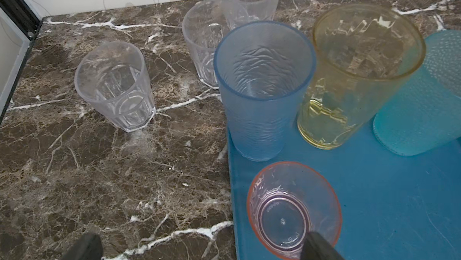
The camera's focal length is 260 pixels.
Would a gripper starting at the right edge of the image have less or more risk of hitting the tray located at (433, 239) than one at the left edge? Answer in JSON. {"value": "more"}
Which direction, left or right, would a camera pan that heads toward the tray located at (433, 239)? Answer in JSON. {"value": "right"}
